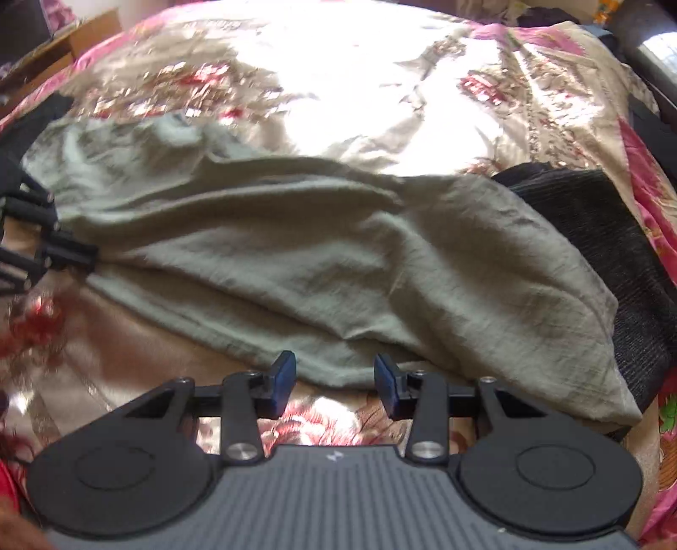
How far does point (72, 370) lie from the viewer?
0.179 m

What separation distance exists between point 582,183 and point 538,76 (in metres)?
0.444

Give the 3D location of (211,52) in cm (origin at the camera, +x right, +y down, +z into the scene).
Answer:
(-25.7, -48.3, 49.5)

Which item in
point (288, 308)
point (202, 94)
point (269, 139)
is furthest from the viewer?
point (202, 94)

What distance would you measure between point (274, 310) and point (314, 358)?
4.5 centimetres

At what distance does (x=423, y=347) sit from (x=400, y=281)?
0.153ft

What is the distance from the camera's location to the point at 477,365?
162mm

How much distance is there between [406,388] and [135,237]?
259mm

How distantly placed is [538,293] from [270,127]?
12.42 inches

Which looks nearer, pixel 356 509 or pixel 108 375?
pixel 356 509

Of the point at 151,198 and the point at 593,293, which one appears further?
the point at 151,198

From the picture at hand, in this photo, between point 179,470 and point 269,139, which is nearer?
point 179,470

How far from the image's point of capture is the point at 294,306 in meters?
0.215

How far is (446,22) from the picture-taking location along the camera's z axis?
700 mm

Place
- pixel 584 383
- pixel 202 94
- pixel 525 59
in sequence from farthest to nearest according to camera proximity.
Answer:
pixel 525 59 > pixel 202 94 > pixel 584 383

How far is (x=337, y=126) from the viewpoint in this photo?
33.0 cm

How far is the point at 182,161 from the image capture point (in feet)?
0.887

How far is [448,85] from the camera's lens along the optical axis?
43.6 cm

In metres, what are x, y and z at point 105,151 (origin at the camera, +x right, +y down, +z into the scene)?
(-0.282, -0.162, 0.289)

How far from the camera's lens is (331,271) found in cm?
23.0

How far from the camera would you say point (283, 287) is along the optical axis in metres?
0.222

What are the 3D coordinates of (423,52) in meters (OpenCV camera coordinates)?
(0.181, -0.461, 0.488)

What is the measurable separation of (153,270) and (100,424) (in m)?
0.200
